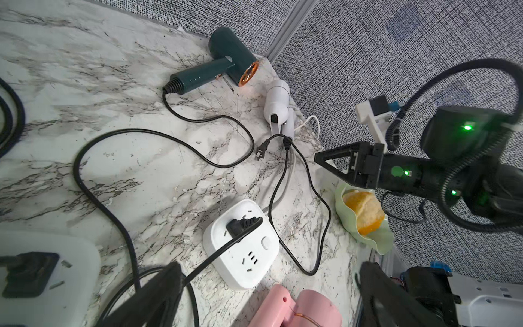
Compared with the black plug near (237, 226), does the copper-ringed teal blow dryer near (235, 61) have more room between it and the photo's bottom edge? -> yes
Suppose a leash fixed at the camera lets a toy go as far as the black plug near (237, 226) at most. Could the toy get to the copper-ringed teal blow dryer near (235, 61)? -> no
